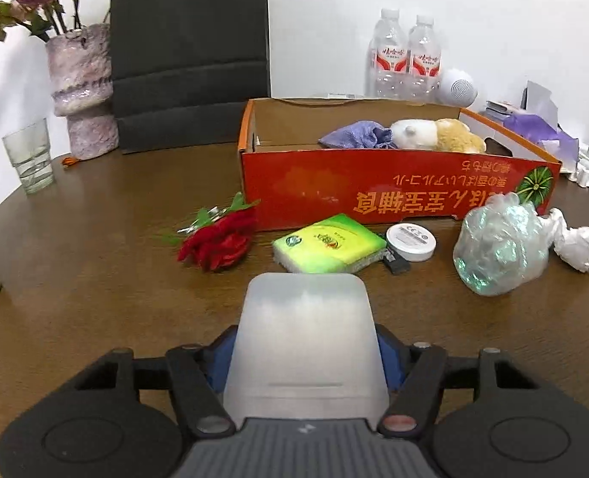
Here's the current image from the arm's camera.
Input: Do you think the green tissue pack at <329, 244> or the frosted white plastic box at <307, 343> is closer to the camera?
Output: frosted white plastic box
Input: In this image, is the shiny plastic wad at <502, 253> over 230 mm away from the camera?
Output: No
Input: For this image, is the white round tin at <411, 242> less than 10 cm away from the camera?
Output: No
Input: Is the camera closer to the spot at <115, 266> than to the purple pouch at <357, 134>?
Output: Yes
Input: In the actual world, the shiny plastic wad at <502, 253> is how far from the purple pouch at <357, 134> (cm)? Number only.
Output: 22.4
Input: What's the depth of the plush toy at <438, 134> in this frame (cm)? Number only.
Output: 37.7
